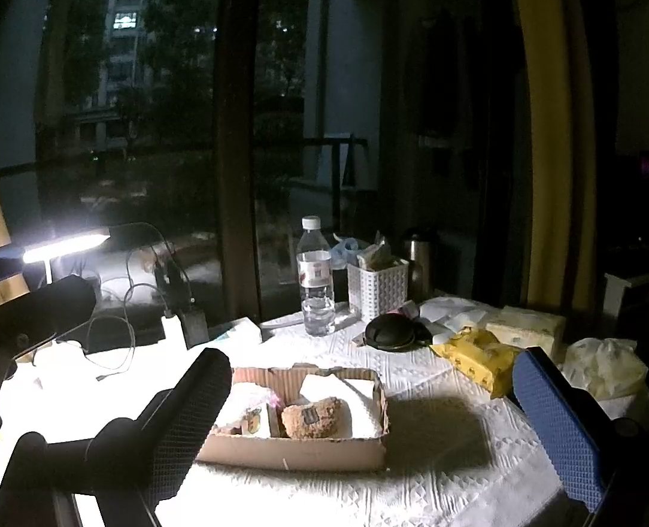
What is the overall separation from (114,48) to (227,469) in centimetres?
74.1

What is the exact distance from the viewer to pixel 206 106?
684 mm

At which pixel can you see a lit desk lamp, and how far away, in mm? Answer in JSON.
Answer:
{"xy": [66, 246], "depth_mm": 376}

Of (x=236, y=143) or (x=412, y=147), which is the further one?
(x=412, y=147)

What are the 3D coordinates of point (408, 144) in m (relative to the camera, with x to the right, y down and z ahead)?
(0.219, -0.316, 0.927)

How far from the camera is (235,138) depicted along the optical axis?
0.680 meters

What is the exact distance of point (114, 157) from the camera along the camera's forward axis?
2.024 ft

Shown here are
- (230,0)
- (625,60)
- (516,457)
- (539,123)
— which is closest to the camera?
(516,457)

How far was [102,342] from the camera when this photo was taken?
63.1 centimetres

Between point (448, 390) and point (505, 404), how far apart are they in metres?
0.089

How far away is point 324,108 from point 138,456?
0.804m

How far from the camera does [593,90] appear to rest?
2.356 ft

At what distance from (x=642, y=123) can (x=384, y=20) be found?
5.092 ft

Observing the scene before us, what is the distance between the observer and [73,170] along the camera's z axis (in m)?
0.578

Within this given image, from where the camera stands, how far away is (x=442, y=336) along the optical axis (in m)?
0.636

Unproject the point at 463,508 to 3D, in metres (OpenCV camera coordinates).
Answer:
(0.135, 0.262, 0.307)

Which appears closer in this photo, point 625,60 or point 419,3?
point 419,3

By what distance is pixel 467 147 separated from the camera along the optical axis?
3.405ft
